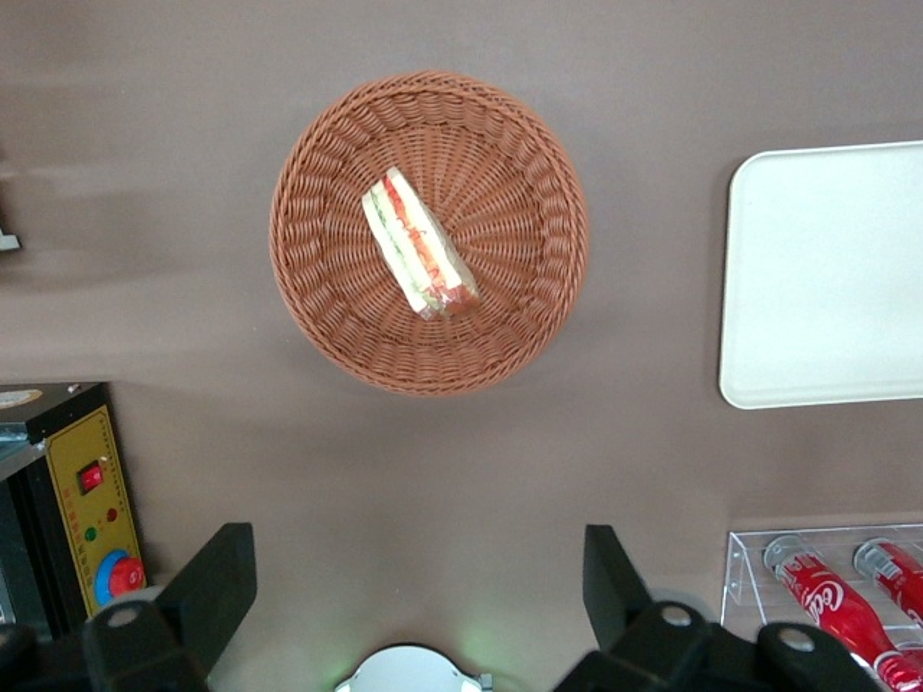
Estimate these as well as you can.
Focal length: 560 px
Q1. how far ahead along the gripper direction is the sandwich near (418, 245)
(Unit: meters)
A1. 0.325 meters

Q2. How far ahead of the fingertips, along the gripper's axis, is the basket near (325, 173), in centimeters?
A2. 39.2 centimeters

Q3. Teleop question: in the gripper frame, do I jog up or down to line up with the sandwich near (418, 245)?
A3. up

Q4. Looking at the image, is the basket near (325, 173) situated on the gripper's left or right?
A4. left

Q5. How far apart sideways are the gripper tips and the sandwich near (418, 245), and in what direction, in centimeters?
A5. 2.5 centimeters left

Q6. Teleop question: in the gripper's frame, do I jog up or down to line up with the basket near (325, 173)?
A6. up

